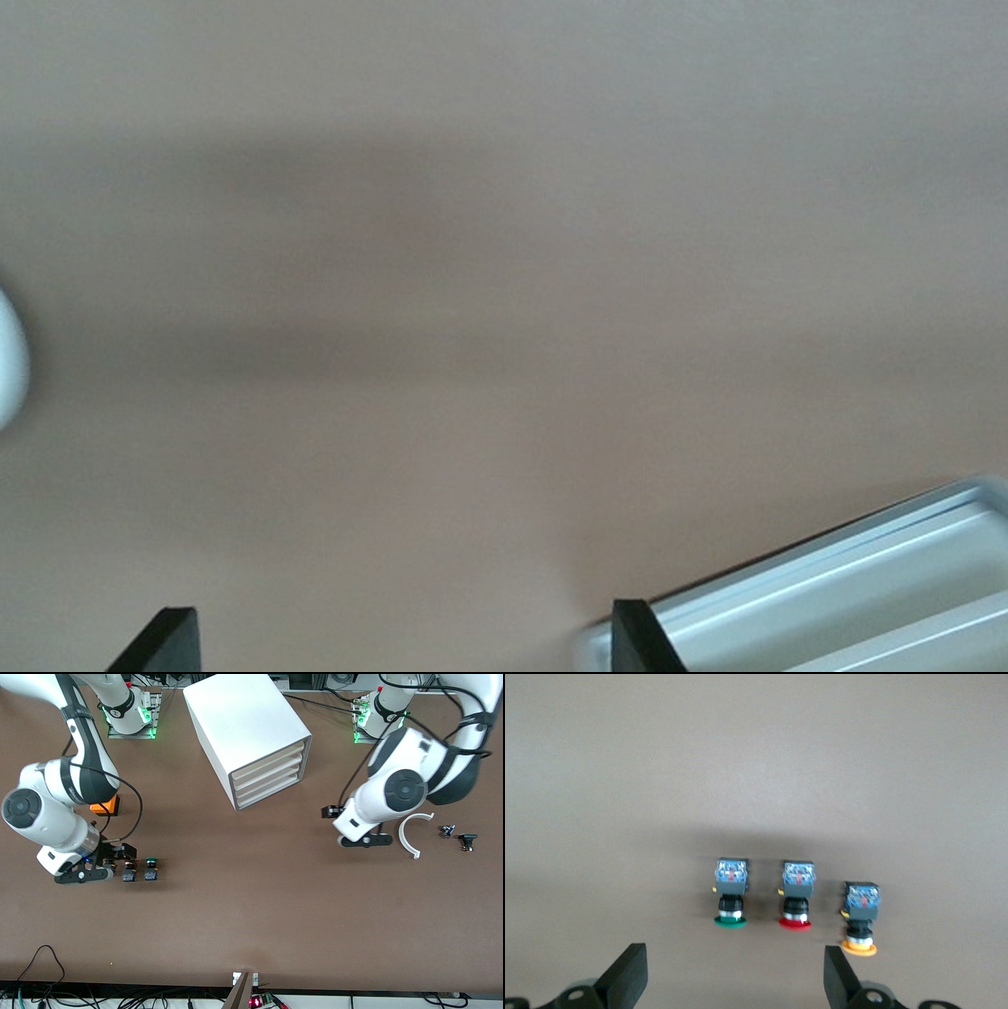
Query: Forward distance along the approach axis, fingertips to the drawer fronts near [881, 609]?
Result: 249 mm
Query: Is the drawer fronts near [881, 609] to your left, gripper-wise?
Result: No
